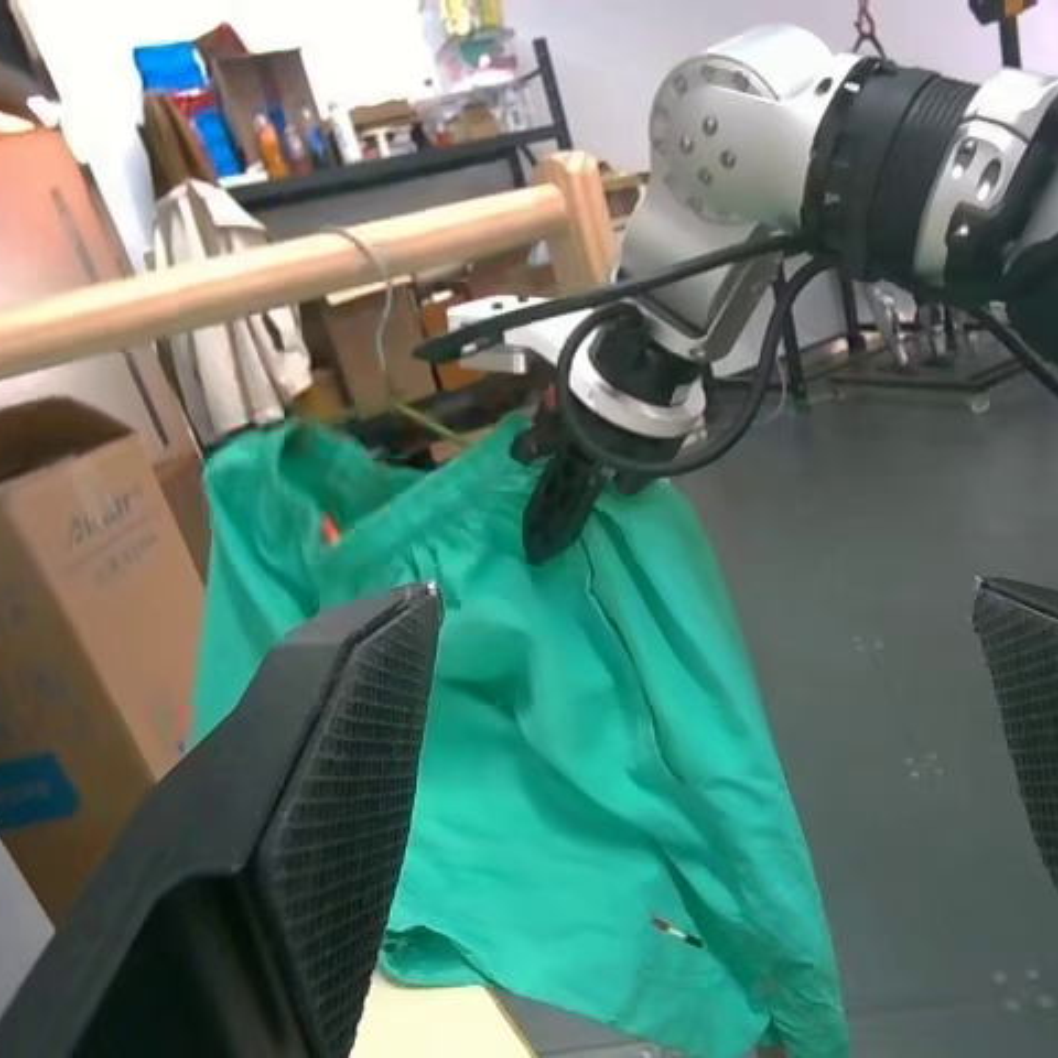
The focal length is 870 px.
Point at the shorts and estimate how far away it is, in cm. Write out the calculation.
Location: (571, 728)
Opposite edges: (517, 413), (517, 995)
Size in pixels = 995 − 413 = 582 px
True size ≈ 25.0 cm
Distance from the camera = focal length × true size / size in pixels = 870 × 25.0 / 582 = 37.4 cm
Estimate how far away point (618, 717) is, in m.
0.398
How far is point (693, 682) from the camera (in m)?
0.399
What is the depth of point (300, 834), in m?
0.064
